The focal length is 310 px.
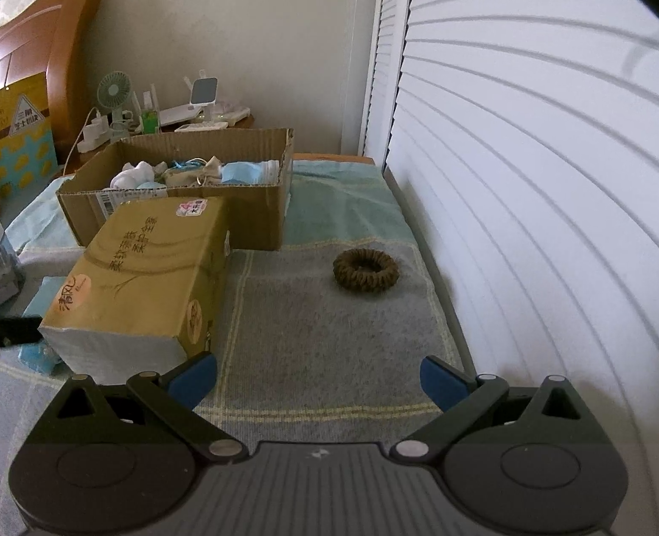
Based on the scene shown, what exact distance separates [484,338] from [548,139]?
133 millimetres

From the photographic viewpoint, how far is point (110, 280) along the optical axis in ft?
0.473

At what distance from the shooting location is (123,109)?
62.4 cm

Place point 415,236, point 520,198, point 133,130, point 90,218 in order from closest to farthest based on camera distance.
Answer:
point 520,198, point 90,218, point 415,236, point 133,130

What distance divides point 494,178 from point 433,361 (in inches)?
5.41

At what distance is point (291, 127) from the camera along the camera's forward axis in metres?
0.899

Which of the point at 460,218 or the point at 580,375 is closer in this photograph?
the point at 580,375

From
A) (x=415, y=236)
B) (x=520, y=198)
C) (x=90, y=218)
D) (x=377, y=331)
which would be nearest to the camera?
(x=520, y=198)

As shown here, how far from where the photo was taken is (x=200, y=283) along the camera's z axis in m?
0.164

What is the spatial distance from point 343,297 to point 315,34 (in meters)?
0.840

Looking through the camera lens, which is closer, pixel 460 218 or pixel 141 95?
pixel 460 218

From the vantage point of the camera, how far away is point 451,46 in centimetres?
22.3

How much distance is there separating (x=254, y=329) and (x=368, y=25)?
0.871m

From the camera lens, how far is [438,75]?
0.862 ft

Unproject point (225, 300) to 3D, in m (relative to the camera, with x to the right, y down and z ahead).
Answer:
(-0.074, 0.023, 0.216)

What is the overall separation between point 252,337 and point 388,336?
0.287 ft

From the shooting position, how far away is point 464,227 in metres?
0.230

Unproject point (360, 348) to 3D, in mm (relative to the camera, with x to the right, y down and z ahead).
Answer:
(20, 50, 192)

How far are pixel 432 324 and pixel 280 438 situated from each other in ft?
0.422

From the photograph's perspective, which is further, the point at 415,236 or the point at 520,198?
the point at 415,236

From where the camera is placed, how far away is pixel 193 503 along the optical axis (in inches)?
1.44

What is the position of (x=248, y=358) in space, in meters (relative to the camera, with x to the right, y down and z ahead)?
(-0.049, 0.055, 0.184)

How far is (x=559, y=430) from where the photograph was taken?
0.168 feet
